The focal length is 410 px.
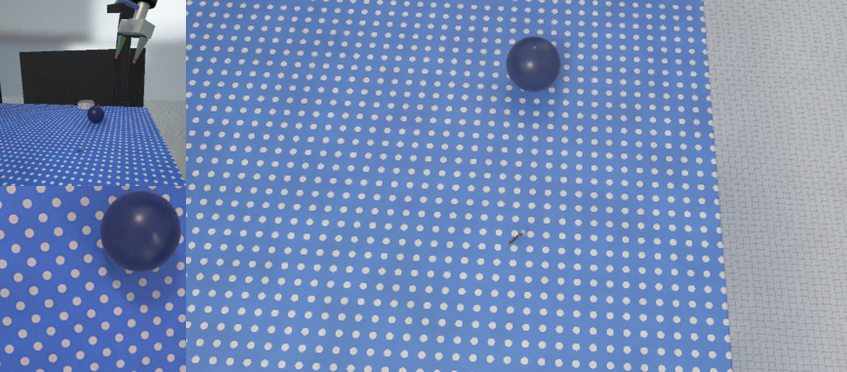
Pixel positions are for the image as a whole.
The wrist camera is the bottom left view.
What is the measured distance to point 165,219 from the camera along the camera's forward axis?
316mm

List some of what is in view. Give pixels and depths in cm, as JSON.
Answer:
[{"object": "ball", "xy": [140, 231], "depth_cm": 31.2}]

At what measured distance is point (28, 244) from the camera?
361 millimetres

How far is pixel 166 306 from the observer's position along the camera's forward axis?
39.1cm

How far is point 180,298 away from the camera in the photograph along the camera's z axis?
1.289 ft
